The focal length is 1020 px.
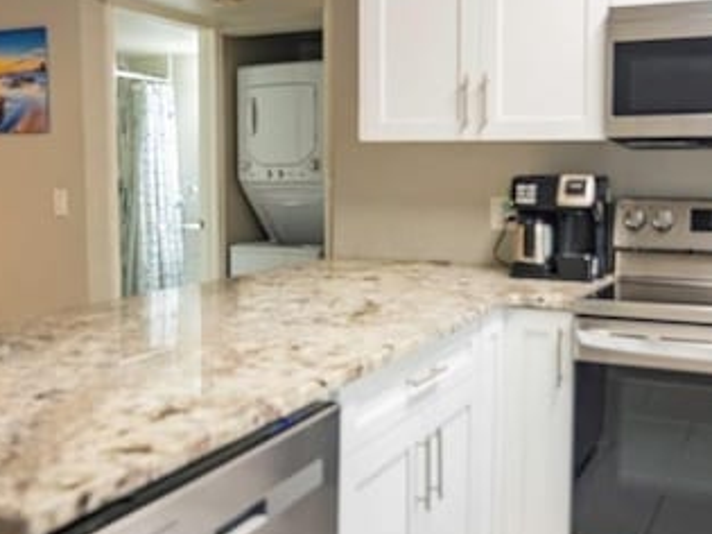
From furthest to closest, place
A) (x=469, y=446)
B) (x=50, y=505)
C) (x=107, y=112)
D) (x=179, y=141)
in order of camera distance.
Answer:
(x=179, y=141)
(x=107, y=112)
(x=469, y=446)
(x=50, y=505)

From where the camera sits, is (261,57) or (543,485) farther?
(261,57)

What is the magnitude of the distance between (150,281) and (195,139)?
3.97ft

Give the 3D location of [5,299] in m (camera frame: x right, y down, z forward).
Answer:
(-1.75, 0.16, 4.97)

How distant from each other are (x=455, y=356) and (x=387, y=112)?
1114 mm

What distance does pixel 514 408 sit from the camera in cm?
298

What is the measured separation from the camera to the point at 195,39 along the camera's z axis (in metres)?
6.70

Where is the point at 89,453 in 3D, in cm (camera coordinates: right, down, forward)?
(-34, 23, 125)

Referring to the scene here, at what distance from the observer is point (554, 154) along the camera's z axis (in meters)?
3.55

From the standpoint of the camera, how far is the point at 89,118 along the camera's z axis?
4.64m

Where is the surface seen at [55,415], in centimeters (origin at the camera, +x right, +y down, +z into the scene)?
(-44, 21, 143)

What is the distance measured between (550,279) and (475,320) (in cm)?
62

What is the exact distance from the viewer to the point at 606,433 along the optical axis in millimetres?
2809

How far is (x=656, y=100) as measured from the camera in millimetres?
2992

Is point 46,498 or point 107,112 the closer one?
point 46,498

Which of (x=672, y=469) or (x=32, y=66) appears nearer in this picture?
(x=672, y=469)

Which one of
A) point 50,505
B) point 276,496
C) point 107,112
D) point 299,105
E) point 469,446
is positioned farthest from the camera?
point 299,105

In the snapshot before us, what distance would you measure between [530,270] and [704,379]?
0.73 m

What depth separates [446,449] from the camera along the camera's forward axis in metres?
2.53

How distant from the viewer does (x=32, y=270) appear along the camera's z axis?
4872 millimetres

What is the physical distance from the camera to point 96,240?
4687 mm

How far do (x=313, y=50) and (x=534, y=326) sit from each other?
4.10 metres

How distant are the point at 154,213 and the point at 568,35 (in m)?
4.39
